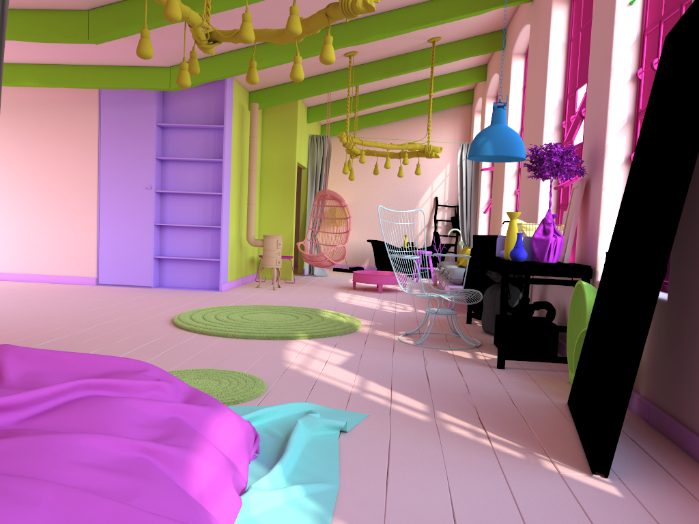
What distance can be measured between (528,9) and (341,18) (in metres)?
4.84

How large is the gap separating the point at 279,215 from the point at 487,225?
153 inches

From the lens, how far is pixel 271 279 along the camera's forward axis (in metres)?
10.8

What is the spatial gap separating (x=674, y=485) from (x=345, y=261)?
37.8ft

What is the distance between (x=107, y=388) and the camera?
2229 mm

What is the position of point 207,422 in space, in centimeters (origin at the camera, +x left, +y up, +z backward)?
(56, -61, -238)

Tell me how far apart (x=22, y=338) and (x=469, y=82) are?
9005 millimetres

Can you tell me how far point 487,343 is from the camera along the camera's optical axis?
5.61 meters

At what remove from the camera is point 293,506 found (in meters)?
2.22

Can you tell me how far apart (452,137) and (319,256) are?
539cm

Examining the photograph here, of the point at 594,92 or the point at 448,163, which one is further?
the point at 448,163

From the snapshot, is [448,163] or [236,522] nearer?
[236,522]

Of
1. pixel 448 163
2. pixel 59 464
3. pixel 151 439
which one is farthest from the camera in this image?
pixel 448 163

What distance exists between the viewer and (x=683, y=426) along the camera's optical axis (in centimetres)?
303

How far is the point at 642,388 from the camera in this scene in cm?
357

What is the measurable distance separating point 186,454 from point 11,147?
330 inches

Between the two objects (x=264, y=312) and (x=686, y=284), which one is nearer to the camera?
(x=686, y=284)

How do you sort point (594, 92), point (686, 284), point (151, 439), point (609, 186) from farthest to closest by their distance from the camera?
1. point (594, 92)
2. point (609, 186)
3. point (686, 284)
4. point (151, 439)

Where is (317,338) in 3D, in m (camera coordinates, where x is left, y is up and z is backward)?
(0.29, -0.63, -5.46)

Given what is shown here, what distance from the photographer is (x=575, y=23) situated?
6201 millimetres

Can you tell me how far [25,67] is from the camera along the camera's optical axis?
7.82 meters

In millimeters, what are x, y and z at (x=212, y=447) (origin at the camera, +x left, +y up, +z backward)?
(487, -637, -2155)

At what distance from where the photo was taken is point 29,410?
6.49 feet
